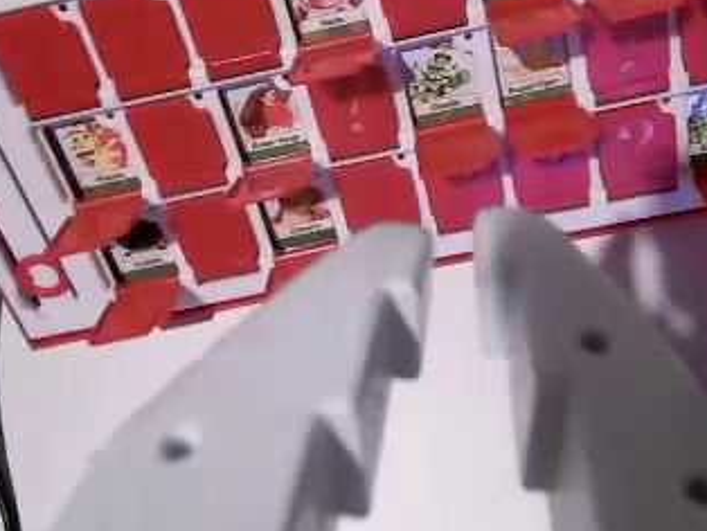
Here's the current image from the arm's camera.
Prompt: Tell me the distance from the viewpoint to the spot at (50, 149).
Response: 0.272 m or so.

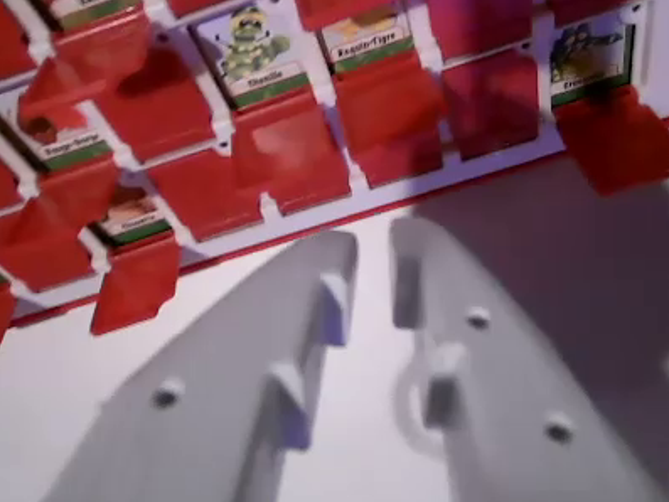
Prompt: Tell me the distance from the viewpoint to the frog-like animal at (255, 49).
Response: 0.156 m or so.

